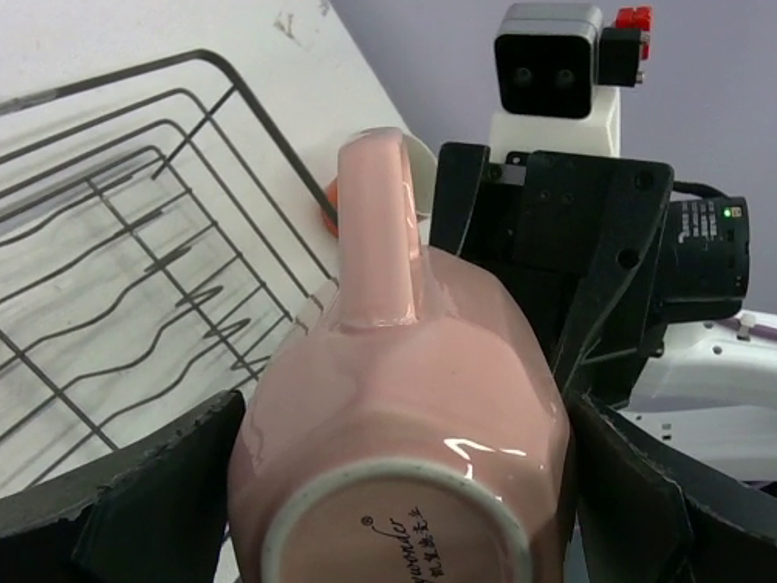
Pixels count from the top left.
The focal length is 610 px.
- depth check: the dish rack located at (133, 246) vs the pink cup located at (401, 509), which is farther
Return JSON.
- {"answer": "dish rack"}
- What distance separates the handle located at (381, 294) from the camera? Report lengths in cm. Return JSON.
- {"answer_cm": 13.2}
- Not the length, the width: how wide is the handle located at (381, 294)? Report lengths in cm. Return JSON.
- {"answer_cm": 1.8}
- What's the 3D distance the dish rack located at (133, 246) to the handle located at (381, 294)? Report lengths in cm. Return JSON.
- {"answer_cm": 37.9}
